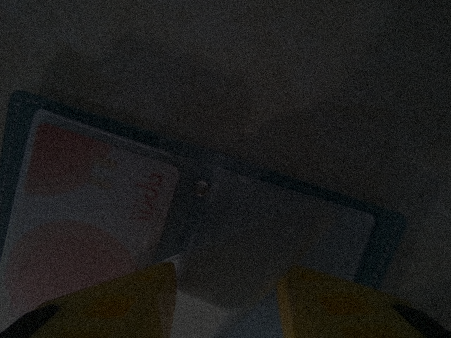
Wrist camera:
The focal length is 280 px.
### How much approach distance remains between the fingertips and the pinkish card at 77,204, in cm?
approximately 1.9 centimeters

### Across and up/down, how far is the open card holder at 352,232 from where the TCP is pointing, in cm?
4.7 centimeters right, then 0.7 centimeters up

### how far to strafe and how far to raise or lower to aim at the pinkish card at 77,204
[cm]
5.6 centimeters left, then 1.6 centimeters up

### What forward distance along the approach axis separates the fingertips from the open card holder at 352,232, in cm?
approximately 1.5 centimeters

